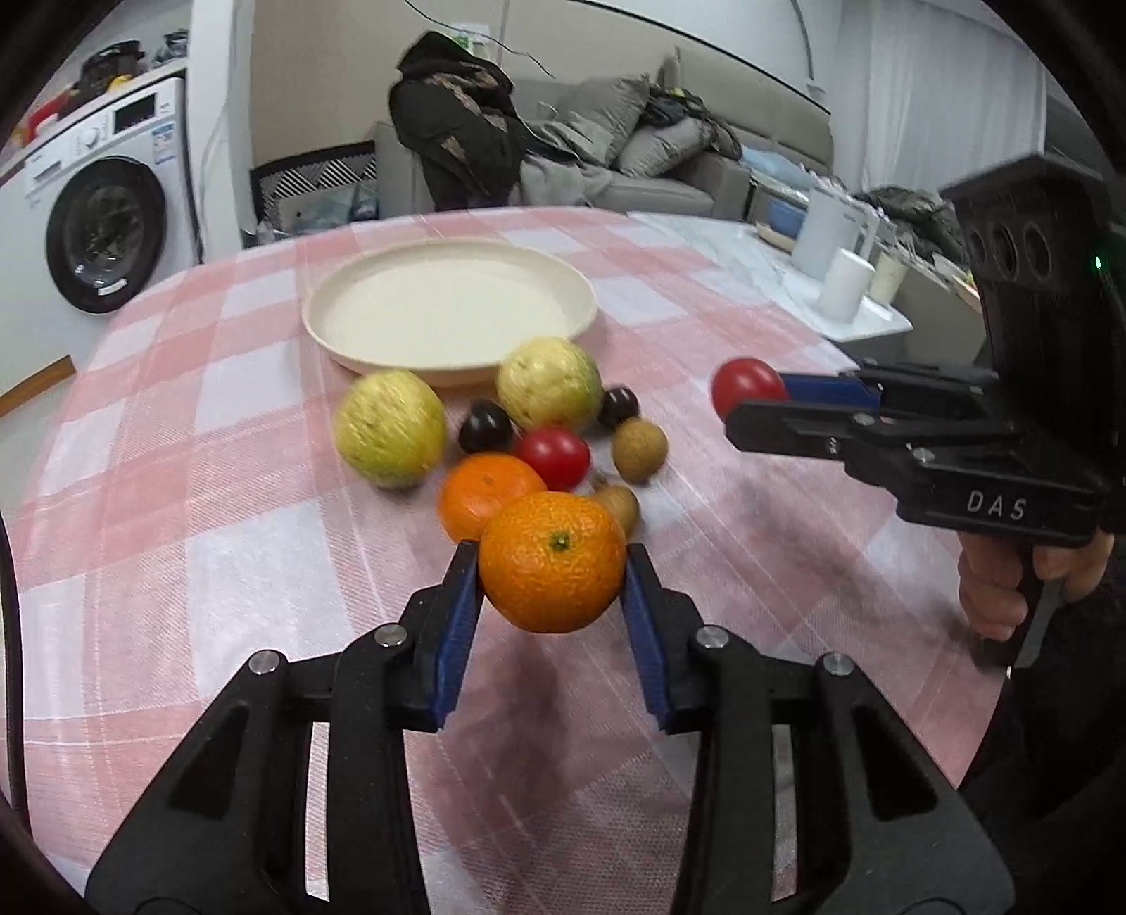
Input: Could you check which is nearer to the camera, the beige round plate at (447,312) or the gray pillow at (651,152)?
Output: beige round plate
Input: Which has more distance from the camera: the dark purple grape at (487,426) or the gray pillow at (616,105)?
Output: gray pillow
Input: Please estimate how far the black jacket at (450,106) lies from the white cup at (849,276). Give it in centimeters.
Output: 97.5
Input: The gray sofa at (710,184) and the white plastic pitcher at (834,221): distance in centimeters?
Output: 86.3
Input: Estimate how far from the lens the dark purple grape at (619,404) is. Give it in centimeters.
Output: 21.3
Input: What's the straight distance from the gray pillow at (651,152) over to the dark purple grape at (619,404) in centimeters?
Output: 157.6
